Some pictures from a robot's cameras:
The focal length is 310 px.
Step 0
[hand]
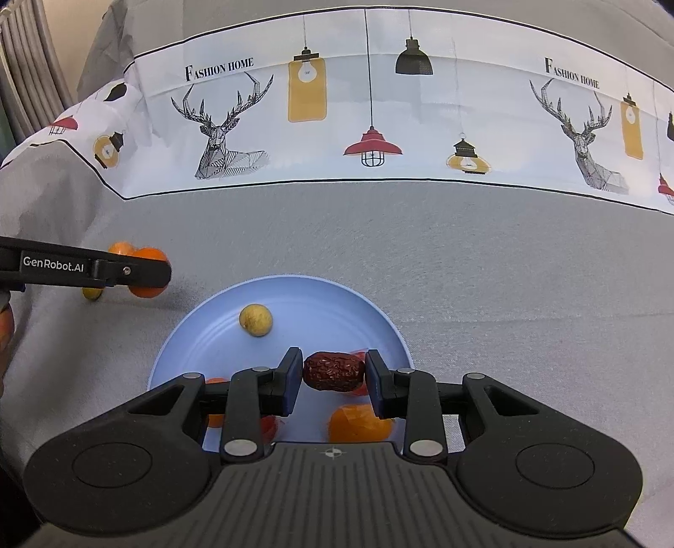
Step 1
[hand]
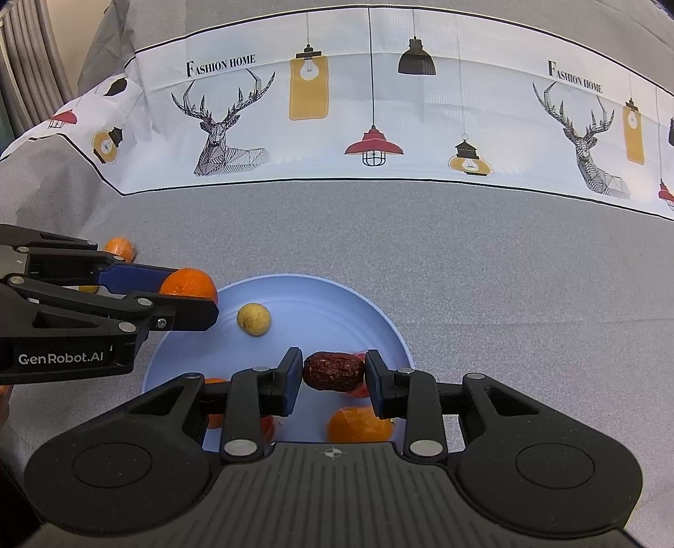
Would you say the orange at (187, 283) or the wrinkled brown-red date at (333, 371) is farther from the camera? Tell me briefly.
The orange, by depth.
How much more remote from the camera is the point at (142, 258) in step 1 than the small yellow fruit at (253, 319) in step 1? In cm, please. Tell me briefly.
By about 8.9 cm.
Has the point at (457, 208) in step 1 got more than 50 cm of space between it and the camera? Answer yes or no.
No.
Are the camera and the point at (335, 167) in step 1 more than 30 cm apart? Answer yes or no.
Yes.
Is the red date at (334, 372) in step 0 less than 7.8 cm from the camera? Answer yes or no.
No.
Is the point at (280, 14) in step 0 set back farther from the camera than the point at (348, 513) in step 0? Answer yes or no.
Yes.
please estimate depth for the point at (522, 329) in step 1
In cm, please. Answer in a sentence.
The camera is 23.7 cm from the point at (522, 329) in step 1.
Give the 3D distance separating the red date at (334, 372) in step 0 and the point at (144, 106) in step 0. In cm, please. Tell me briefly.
60.7 cm or so.
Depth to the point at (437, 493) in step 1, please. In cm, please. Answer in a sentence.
It's roughly 4.3 cm from the lens.
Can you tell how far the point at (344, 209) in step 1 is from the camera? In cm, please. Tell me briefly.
Roughly 35.1 cm from the viewpoint.
